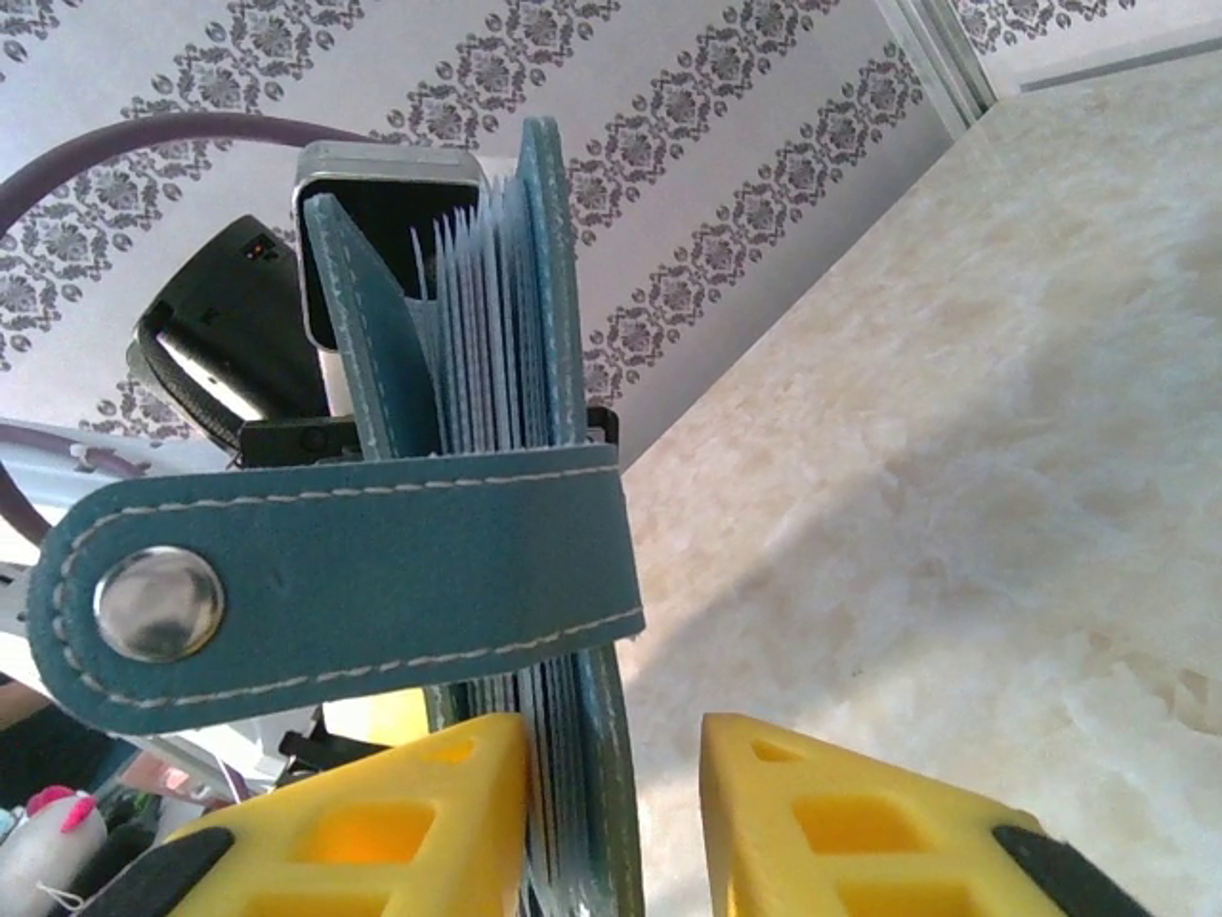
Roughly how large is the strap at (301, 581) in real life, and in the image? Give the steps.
Real span ≈ 5.6 cm
Opposite edges: (29, 625), (627, 530)
Span in the image = √((627 − 29)² + (625 − 530)²) = 605 px
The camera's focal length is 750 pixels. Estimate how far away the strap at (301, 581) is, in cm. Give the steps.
Depth = focal length × real span ÷ span in the image = 750 × 5.6 ÷ 605 = 6.9 cm
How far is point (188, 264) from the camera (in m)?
0.23
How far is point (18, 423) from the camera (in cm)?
33.5
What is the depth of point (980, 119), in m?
0.73
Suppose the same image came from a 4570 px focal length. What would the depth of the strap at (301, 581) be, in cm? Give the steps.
Depth = focal length × real span ÷ span in the image = 4570 × 5.6 ÷ 605 = 42.3 cm
